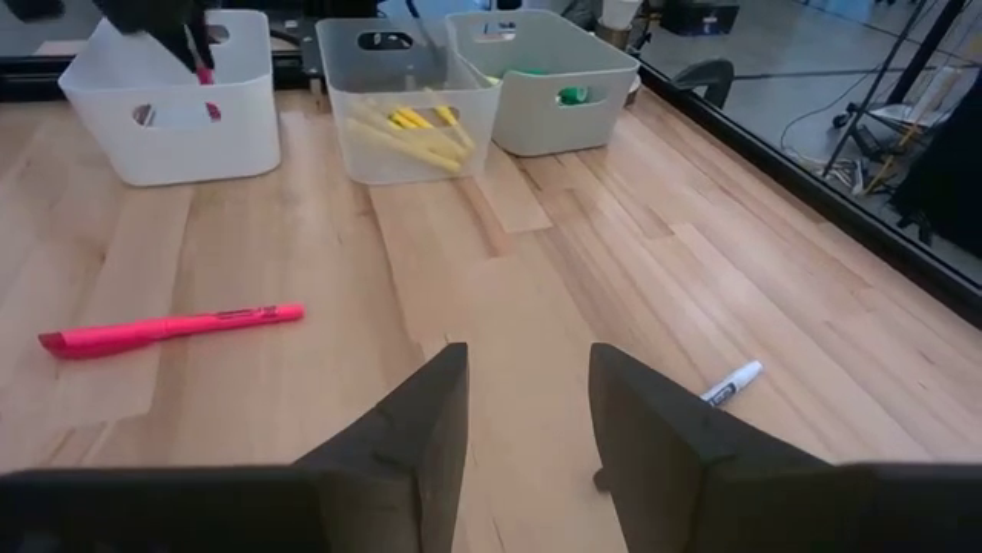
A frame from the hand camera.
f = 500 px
<question>Figure out the distance from the fingertips to the slim white marker at (741, 377). Tell me briefly.</question>
<answer>Close to 232 millimeters.</answer>
